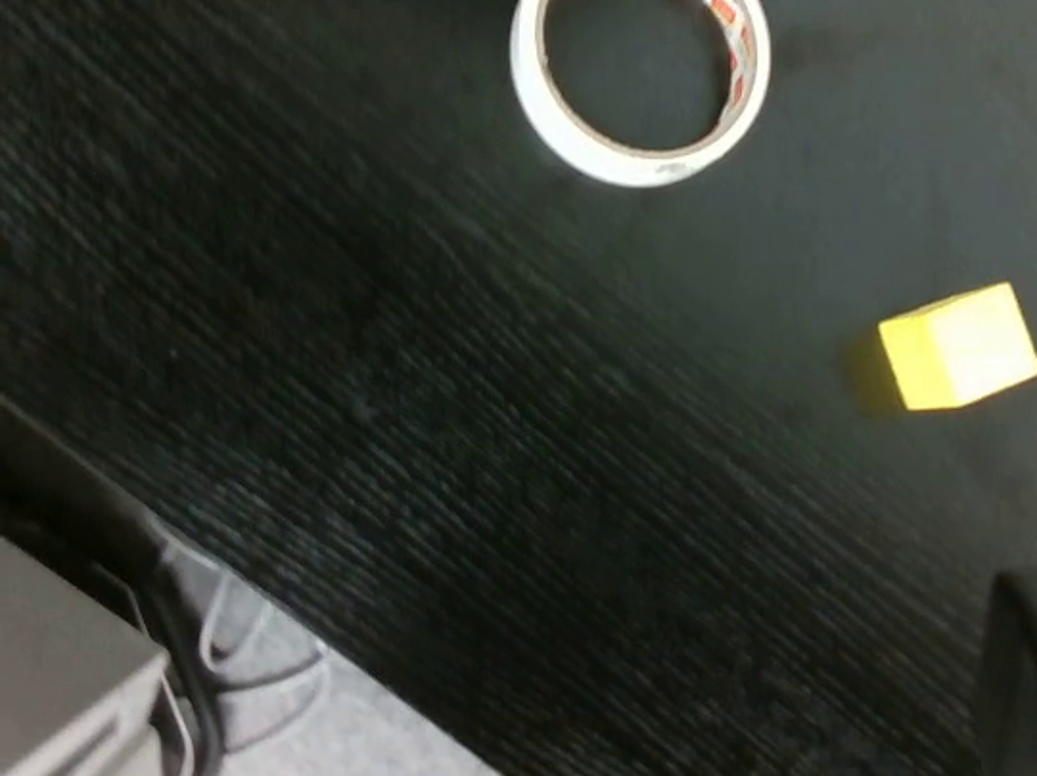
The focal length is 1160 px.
Which way would you flick the tape roll, right or left from the camera's view, to shrink its gap to the yellow cube @ column 957, row 345?
(A) right
(B) left
A

If the image were flipped vertically, which would be further left, the tape roll or the yellow cube @ column 957, row 345?
(A) the tape roll
(B) the yellow cube
A

